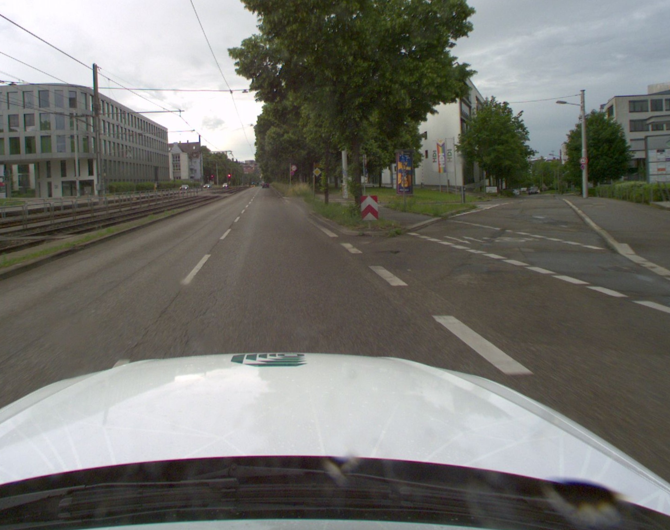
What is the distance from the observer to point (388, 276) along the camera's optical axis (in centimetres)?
751

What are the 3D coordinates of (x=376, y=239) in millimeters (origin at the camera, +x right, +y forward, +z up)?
(998, 12145, 693)

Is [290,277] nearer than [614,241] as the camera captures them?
Yes

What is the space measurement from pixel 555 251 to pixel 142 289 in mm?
8617

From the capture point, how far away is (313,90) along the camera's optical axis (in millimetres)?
17841

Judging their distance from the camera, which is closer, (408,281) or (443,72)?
(408,281)

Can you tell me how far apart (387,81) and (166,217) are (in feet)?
37.2

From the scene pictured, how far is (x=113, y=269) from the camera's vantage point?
778 cm

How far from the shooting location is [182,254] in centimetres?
932

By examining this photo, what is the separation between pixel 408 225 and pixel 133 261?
933 centimetres

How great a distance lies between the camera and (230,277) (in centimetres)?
721

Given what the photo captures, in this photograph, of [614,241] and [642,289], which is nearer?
[642,289]

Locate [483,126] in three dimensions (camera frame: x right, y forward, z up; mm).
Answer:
(19862, 63186, 18896)

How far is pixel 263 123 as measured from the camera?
49205 millimetres

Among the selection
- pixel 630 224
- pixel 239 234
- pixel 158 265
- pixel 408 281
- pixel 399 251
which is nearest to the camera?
pixel 408 281

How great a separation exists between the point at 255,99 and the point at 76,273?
1054cm

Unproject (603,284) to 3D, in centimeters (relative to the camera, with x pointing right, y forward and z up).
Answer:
(382, 745, -21)

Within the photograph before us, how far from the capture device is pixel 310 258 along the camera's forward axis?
9105 millimetres

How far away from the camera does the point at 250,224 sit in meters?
16.7

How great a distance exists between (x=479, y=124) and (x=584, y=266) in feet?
193

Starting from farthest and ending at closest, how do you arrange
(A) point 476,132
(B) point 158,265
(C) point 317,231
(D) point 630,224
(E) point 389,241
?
(A) point 476,132 → (D) point 630,224 → (C) point 317,231 → (E) point 389,241 → (B) point 158,265

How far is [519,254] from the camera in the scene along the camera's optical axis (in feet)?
32.5

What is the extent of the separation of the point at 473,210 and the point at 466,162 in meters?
46.5
